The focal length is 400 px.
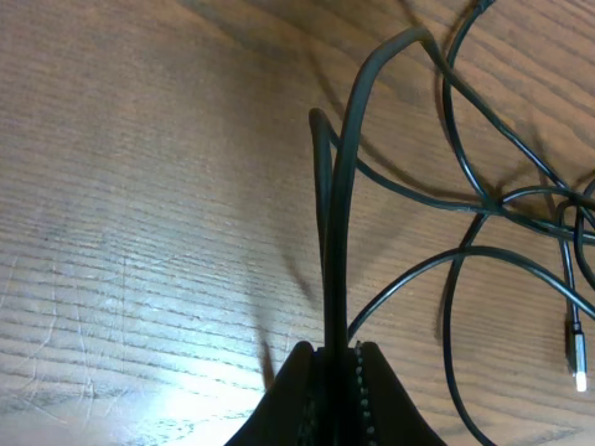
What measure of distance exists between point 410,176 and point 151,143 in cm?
13.6

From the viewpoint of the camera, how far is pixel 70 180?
0.195 m

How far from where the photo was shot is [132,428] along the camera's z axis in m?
0.216

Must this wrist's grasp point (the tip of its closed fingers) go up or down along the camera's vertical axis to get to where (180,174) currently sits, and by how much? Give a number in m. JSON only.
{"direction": "up", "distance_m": 0.058}

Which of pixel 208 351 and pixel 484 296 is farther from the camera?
pixel 484 296

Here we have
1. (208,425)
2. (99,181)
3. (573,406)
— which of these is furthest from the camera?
(573,406)

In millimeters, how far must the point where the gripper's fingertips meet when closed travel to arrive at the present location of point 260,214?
126

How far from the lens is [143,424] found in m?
0.216

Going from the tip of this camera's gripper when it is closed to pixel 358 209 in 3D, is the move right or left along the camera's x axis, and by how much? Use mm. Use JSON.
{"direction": "right", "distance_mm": 25}

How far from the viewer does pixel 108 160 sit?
0.197m

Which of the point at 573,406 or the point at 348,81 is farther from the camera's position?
the point at 573,406

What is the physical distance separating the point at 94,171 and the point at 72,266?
46 millimetres

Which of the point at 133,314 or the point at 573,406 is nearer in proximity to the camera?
the point at 133,314

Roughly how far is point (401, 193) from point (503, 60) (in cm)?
10.0

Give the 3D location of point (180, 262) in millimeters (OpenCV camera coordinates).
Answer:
(-58, 20, 208)

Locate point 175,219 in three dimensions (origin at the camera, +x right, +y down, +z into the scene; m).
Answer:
(-0.059, -0.002, 0.205)

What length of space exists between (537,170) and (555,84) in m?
0.053

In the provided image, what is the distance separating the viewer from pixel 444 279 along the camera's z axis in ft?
0.775

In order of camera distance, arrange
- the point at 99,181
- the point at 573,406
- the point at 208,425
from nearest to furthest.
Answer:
the point at 99,181 < the point at 208,425 < the point at 573,406

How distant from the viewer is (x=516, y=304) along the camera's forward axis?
0.814ft

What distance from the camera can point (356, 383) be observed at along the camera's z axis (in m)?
0.077

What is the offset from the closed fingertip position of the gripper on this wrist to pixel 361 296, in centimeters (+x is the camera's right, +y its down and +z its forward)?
(2.8, 0.8, 13.3)

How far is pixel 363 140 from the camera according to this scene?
0.215 metres

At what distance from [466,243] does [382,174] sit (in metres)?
0.070

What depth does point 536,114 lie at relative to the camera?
23.2 cm

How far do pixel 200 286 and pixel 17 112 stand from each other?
0.111 meters

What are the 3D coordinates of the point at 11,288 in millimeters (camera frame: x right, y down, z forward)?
(-130, 30, 197)
